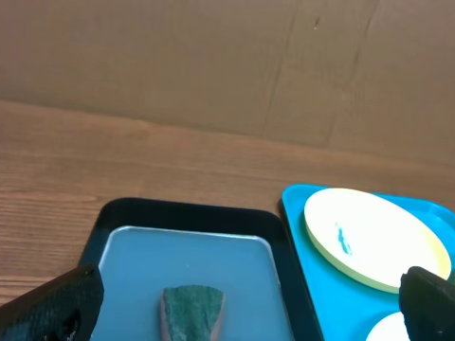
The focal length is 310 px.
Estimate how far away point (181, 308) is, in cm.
24.9
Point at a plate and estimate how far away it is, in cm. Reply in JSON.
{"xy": [370, 237], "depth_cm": 41.7}
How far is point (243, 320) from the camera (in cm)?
26.6
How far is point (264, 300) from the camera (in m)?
0.289
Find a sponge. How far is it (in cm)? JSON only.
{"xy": [191, 302], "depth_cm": 25.7}
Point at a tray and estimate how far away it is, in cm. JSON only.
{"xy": [351, 304], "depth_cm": 31.3}
